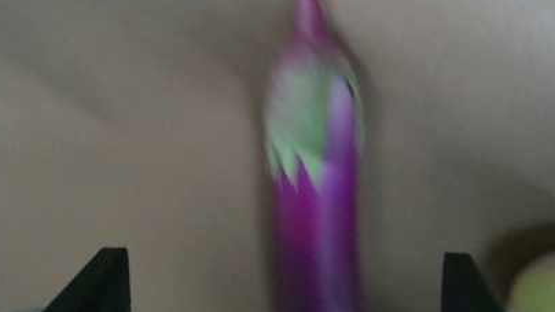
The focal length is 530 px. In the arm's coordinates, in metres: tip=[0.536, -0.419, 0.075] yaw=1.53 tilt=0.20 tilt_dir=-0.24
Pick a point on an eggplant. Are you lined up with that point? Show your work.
Eggplant: at (320, 215)
Going straight down, the gripper lands at: (298, 206)
Gap right in the image ≈ 0.008 m
Gap up in the image ≈ -0.005 m
Image right, in the arm's axes = (cos(yaw), sin(yaw)) = (cos(1.53), sin(1.53)) = (0.041, 0.999)
Image up, in the arm's axes = (-sin(yaw), cos(yaw)) = (-0.999, 0.041)
Move = gap right × image right + gap up × image up = 0.008 × (0.041, 0.999) + (-0.005) × (-0.999, 0.041) = (0.005, 0.008) m
Goal = tip + move = (0.536, -0.419) + (0.005, 0.008) = (0.541, -0.411) m
Distance to move = √(0.005² + 0.008²) = 0.009 m
Lined up (within 0.02 m)? 0.009 < 0.02, so yes
